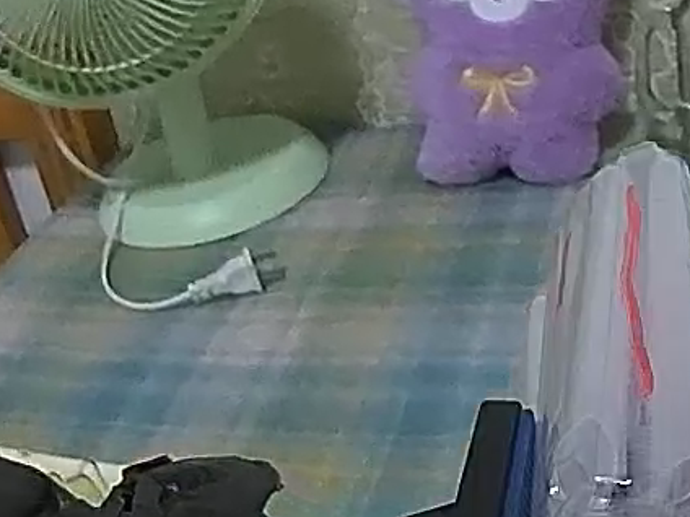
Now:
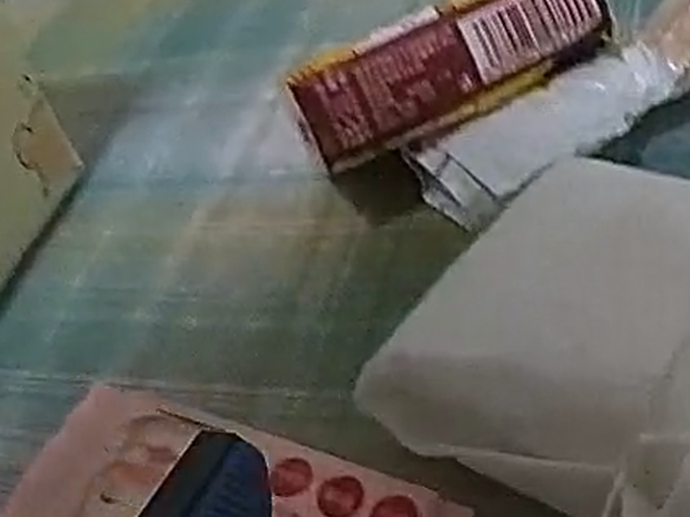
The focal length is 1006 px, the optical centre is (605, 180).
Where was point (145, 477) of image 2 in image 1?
out of view
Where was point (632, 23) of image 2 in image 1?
out of view
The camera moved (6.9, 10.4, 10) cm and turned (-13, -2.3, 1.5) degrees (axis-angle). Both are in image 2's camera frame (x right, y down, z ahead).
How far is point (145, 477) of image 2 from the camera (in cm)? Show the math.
Same point in image 1: out of view, so can't triangulate
Depth ≈ 16.8 cm
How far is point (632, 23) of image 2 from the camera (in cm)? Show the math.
Same point in image 1: out of view, so can't triangulate
Depth ≈ 28.1 cm
